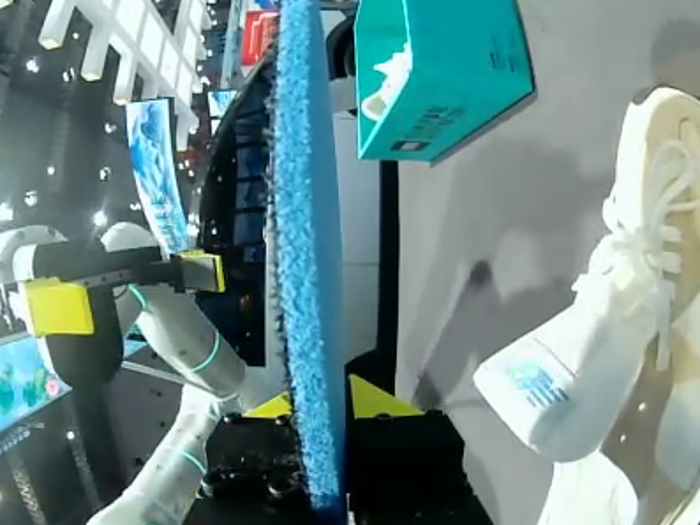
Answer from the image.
Kindly provide the distance between the spot at (x=69, y=339) and the spot at (x=536, y=510). I need it in feet.
Answer: roughly 1.5 ft
How far away does the spot at (x=83, y=492) sit from the point where this was shot in feet?
Answer: roughly 14.7 ft
Check: the spot at (x=536, y=510) nearer than 0.4 ft to camera? (yes/no)
Answer: no
How far apart, point to point, are the spot at (x=330, y=6) and the spot at (x=193, y=99) in feet?
Answer: roughly 16.3 ft
Along the viewing direction, how far away is the spot at (x=115, y=446) in feet?
Answer: roughly 18.5 ft
Assess if the spot at (x=69, y=339) is at a larger distance from the camera than the spot at (x=110, y=0). (yes/no)
Answer: no
